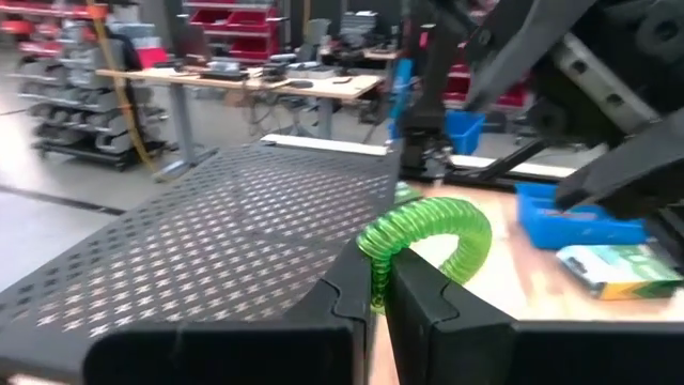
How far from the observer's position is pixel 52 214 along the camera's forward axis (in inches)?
83.98

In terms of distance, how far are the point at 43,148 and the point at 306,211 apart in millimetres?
3508

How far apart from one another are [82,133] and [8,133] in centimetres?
130.6

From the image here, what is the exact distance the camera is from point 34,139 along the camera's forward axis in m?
2.880

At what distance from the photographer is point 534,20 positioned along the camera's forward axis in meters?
0.124

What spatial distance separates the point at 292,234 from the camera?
0.264m

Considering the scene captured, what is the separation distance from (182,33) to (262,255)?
107.77 inches

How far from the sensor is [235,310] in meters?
0.195

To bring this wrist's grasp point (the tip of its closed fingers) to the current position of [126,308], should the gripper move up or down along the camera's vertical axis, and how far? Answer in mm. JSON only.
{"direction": "down", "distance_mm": 45}

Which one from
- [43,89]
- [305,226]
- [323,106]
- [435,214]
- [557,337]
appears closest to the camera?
[557,337]

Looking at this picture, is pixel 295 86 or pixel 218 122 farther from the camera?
pixel 218 122

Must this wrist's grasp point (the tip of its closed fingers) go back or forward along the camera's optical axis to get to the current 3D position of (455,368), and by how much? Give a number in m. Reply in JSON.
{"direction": "back", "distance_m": 0.059}

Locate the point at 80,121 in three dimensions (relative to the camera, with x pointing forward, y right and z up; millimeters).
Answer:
(2622, -2025, 569)

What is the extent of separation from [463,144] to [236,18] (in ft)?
12.251

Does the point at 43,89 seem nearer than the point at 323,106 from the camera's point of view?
No

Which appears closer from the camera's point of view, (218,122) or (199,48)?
(199,48)

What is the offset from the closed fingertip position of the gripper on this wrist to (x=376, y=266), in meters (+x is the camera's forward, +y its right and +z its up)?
(-0.018, -0.002, 0.000)

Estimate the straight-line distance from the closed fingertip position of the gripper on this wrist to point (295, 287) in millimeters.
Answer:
118

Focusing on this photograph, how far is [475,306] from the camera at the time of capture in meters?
0.064

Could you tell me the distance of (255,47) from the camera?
4334mm

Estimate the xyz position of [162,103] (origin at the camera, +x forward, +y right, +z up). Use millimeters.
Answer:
(3797, -2010, 1021)

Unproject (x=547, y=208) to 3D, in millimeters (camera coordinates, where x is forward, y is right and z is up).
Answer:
(563, 332, -20)

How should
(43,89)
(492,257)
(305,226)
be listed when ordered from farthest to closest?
(43,89) > (492,257) > (305,226)

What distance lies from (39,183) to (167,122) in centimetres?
132.1

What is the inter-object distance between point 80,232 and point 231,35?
3.149 metres

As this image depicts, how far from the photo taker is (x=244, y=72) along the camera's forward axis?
7.323 ft

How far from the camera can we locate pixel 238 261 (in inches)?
9.17
